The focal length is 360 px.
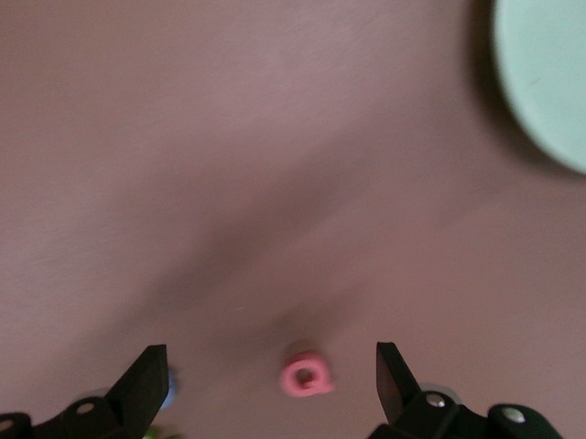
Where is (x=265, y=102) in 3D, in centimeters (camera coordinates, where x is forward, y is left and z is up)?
(21.6, 1.8, 7.2)

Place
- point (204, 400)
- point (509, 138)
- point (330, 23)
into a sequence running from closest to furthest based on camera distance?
point (330, 23) → point (509, 138) → point (204, 400)

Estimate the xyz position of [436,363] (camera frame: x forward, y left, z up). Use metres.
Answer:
(0.273, -0.109, -0.111)

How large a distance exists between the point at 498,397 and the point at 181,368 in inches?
9.94

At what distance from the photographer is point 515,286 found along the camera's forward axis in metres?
0.261

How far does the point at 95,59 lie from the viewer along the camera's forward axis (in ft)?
0.665

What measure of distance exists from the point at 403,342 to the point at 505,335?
0.267 ft

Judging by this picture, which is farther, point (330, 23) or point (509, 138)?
point (509, 138)

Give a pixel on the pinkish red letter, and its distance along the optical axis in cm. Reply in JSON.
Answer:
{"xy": [309, 375], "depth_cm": 26.5}

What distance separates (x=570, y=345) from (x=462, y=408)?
0.801 ft

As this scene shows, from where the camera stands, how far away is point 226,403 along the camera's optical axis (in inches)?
10.54

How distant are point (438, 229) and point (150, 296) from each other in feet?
0.667

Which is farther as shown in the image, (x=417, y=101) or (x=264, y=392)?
(x=264, y=392)

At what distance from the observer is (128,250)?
0.763ft

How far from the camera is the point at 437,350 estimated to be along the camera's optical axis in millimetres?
270

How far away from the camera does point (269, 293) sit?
24.8 centimetres

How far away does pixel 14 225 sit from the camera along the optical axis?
22.3 centimetres

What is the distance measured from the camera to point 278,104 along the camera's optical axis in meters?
0.217
